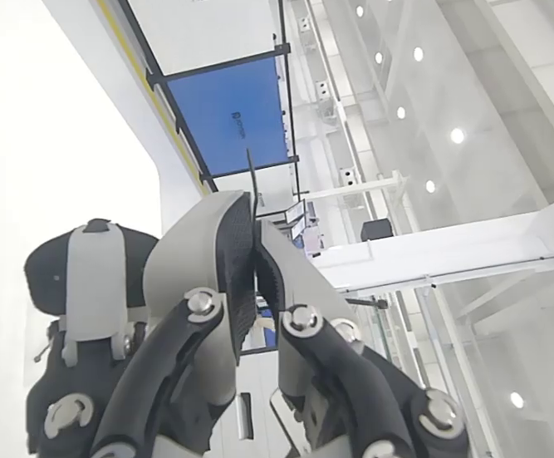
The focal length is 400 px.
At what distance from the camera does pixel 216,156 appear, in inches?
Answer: It's 133.3 in away.
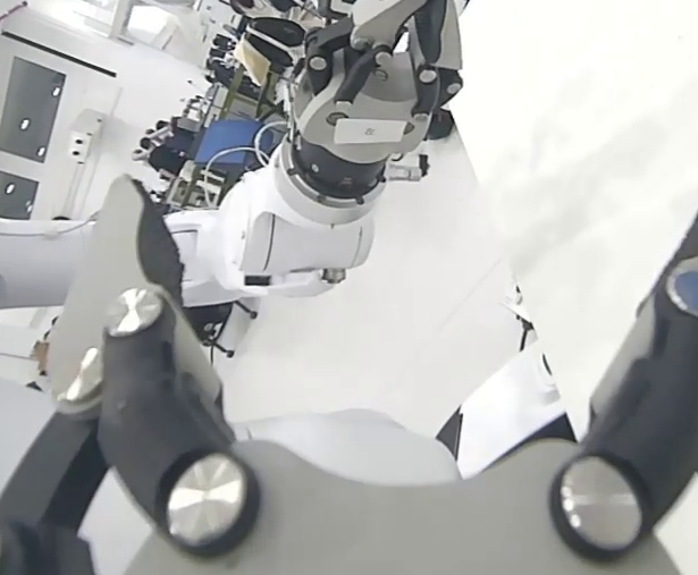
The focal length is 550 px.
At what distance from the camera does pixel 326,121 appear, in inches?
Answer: It's 10.2 in away.
